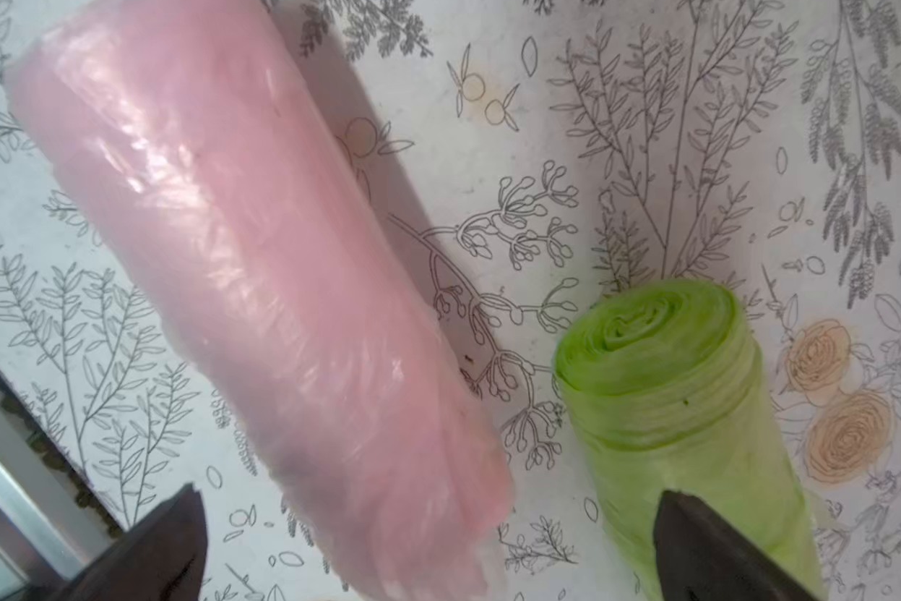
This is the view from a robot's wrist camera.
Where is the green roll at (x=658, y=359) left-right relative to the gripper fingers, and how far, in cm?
6.0 cm to the right
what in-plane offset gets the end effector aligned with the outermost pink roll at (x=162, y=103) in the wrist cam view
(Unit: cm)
4.8 cm to the left / 7.1 cm up
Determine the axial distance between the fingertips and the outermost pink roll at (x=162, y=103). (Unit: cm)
around 2.7 cm
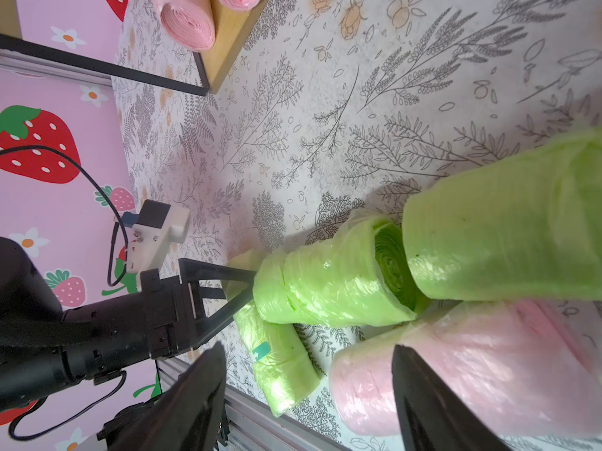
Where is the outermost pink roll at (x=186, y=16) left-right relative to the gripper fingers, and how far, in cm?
12.4 cm to the left
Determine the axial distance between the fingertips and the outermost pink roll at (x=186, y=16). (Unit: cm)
around 25.4 cm
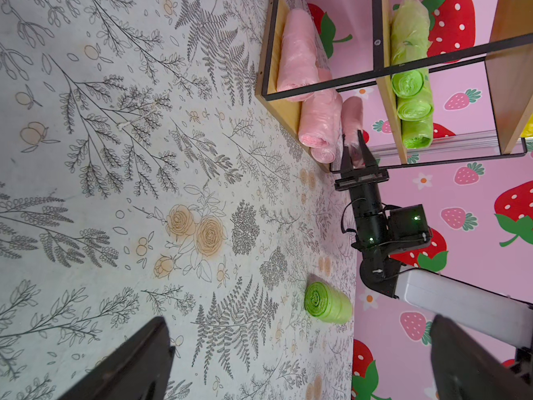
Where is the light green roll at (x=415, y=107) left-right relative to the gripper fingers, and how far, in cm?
16.3 cm to the right
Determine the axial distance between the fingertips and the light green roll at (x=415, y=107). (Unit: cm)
around 33.4 cm
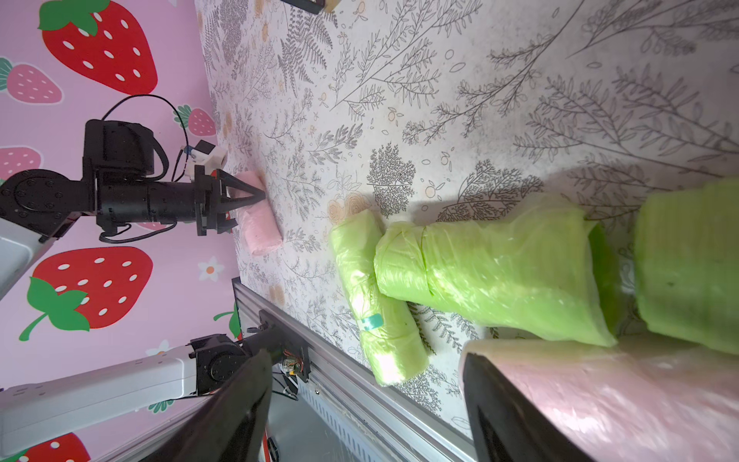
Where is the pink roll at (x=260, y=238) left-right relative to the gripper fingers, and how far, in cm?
17.7 cm to the left
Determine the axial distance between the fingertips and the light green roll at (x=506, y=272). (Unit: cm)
around 4.2 cm
